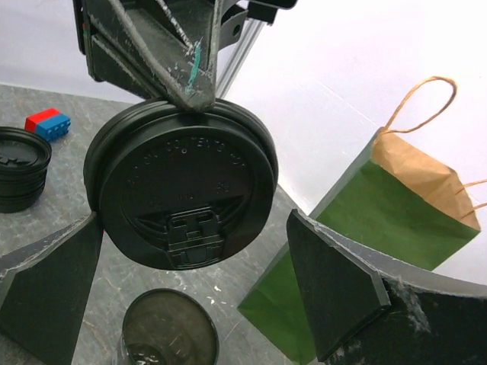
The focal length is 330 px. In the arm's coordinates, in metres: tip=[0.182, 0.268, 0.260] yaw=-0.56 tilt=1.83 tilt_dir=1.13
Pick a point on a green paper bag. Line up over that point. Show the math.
Green paper bag: at (397, 205)
Going straight down, the gripper lands at: (193, 220)
Offset right in the image ~ 0.214 m
Offset up in the image ~ 0.129 m
Image right, in the arm's axes = (cos(yaw), sin(yaw)) = (cos(-0.56), sin(-0.56)) = (0.847, -0.531)
Image up, in the arm's axes = (-sin(yaw), cos(yaw)) = (0.531, 0.847)
Move = offset right * image right + offset up * image up = 0.214 * (0.847, -0.531) + 0.129 * (0.531, 0.847) = (0.250, -0.004) m
New position = tip + move = (0.182, 0.268) + (0.250, -0.004) = (0.432, 0.264) m
Distance to move = sqrt(0.250**2 + (-0.004)**2) = 0.250 m
Lined up before the move (within 0.02 m)? 0.250 >= 0.02, so no
